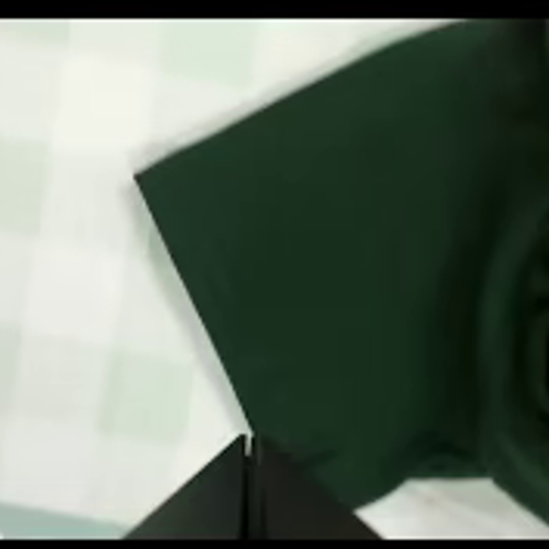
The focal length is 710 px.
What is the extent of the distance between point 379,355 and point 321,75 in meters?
0.135

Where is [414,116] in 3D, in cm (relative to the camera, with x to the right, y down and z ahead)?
(6.5, -7.4, 34.0)

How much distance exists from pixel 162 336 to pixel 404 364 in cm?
11.8

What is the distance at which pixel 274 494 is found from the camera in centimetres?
14.9

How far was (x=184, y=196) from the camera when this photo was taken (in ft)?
1.097

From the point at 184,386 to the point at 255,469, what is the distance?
178 mm

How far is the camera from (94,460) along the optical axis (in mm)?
339

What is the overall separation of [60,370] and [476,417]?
203 millimetres

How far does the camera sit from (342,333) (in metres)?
0.343

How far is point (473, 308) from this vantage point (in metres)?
0.347

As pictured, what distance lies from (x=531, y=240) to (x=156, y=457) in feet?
0.684

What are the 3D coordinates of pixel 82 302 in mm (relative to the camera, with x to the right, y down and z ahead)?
(-91, 13, 334)

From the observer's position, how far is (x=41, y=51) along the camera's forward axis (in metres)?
0.327

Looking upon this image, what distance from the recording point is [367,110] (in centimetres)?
33.8

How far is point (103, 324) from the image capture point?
335 mm

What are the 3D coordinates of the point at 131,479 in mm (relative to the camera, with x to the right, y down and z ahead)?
(-70, 100, 340)

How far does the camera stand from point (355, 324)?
0.343 meters

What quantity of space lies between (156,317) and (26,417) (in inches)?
3.14
